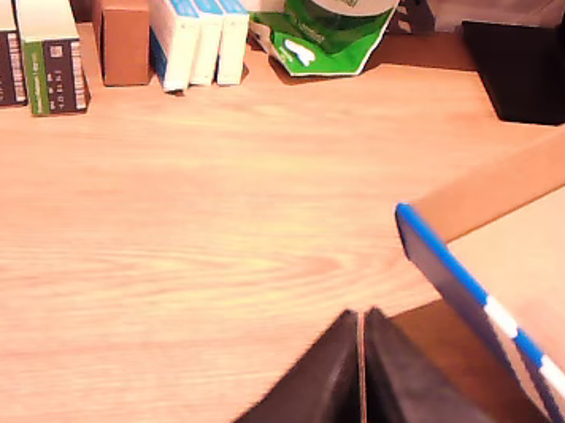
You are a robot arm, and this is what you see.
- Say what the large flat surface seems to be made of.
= wood or wood-look laminate
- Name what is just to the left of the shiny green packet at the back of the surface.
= white-and-blue boxes
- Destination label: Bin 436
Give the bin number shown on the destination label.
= Bin 436
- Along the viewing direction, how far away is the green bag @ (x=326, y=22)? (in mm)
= 546
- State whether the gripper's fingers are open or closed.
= The gripper looks closed, with its two fingers nearly touching.
